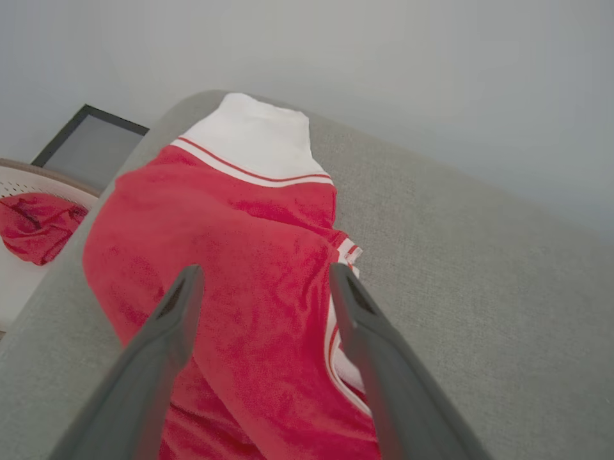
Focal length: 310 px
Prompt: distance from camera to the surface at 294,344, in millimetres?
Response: From where the picture was taken, the surface at 294,344 is about 189 millimetres away.

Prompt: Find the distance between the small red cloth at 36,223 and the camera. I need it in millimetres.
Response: Seen from the camera, the small red cloth at 36,223 lies at a depth of 444 millimetres.

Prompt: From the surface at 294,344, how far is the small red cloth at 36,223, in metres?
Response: Taking depth into account, the surface at 294,344 and the small red cloth at 36,223 are 0.498 metres apart.

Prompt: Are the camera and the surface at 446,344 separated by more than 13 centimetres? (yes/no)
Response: Yes.

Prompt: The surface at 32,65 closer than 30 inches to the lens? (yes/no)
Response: Yes.

